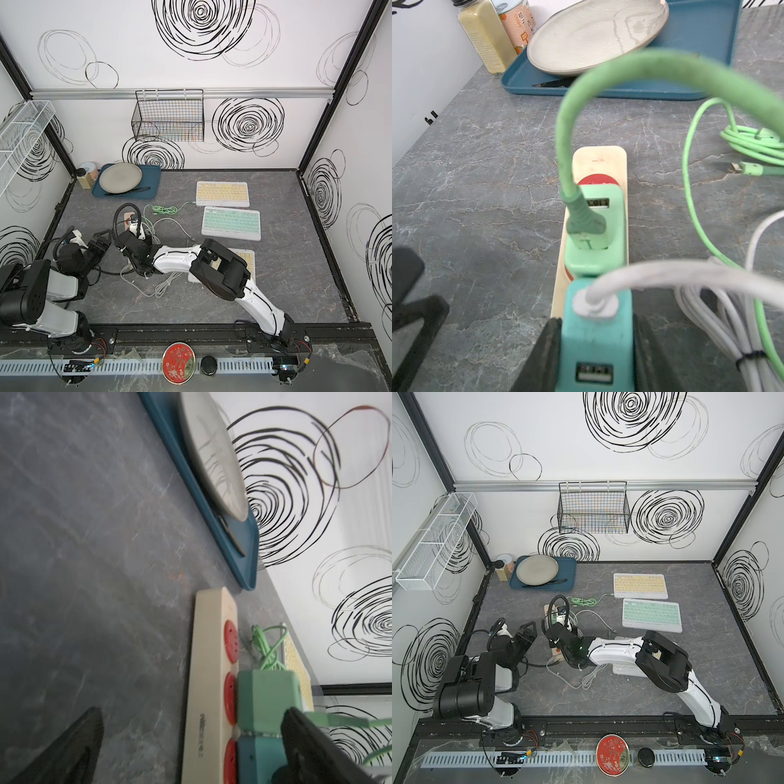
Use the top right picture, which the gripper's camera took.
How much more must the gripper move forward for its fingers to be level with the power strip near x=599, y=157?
11.8 cm
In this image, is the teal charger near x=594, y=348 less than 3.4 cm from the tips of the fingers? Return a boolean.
true
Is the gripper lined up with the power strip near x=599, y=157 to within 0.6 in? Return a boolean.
false
